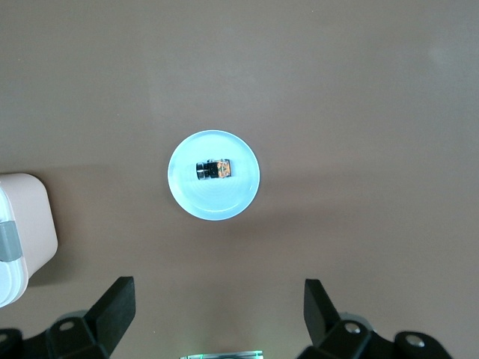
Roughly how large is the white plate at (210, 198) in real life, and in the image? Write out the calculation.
Real size ≈ 18.5 cm
Edges: (168, 175), (259, 175)
Apparent size = 259 - 168 = 91 px
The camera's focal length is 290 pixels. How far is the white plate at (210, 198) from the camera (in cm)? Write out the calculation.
Distance = focal length * real size / apparent size = 290 * 18.5 / 91 = 59.0 cm
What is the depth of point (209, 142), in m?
0.586
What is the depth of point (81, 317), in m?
0.112
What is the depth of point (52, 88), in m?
0.569
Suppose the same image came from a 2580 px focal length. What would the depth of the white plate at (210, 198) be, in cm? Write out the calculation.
Distance = focal length * real size / apparent size = 2580 * 18.5 / 91 = 524.5 cm
